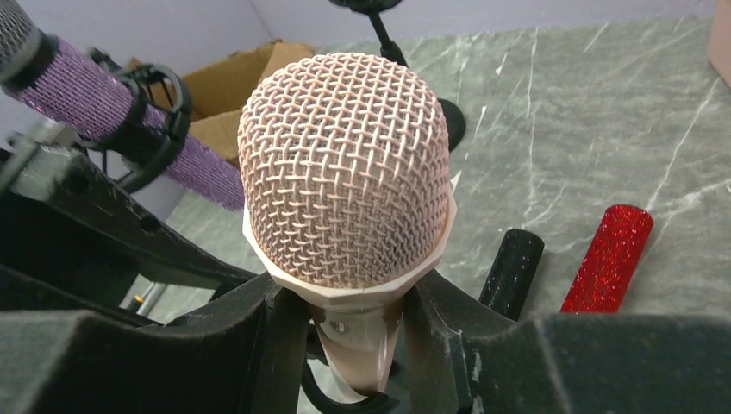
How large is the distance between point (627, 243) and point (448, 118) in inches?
10.59

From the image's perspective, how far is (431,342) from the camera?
0.068 meters

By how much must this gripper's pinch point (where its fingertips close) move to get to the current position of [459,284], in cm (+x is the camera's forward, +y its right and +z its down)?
(25.1, 10.0, 6.6)

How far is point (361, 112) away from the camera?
0.226 feet

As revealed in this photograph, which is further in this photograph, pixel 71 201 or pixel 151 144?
pixel 151 144

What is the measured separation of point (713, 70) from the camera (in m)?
0.412

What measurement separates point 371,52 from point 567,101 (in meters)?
0.375

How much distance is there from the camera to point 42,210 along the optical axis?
133 millimetres

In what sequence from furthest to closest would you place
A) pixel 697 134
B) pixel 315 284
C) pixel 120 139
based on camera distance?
pixel 697 134 > pixel 120 139 > pixel 315 284

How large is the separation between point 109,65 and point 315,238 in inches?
11.86

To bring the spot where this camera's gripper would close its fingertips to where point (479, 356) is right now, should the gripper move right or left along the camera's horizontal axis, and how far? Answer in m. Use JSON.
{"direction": "right", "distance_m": 0.019}

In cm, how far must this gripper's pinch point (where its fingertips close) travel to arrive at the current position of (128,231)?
9.4

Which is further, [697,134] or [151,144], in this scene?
[697,134]

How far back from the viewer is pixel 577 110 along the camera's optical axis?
0.454 m

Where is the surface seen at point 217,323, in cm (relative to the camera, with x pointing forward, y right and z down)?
(7.0, -2.9, 2.2)

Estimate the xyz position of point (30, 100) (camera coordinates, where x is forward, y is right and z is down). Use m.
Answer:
(0.197, -0.181, -0.056)

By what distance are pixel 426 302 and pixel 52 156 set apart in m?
0.137

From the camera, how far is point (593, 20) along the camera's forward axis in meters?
0.517

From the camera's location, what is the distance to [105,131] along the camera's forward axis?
22.8 centimetres

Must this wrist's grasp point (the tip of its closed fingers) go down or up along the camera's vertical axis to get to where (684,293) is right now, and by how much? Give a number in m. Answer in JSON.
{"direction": "down", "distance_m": 0.057}

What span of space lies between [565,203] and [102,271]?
404 millimetres

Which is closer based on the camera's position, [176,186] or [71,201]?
[71,201]

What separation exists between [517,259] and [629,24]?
14.99 inches

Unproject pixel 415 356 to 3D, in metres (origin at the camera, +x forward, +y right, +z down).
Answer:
(0.094, 0.011, 0.038)

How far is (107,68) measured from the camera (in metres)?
0.275

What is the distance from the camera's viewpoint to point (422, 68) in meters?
0.615

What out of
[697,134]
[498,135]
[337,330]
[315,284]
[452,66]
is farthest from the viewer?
[452,66]
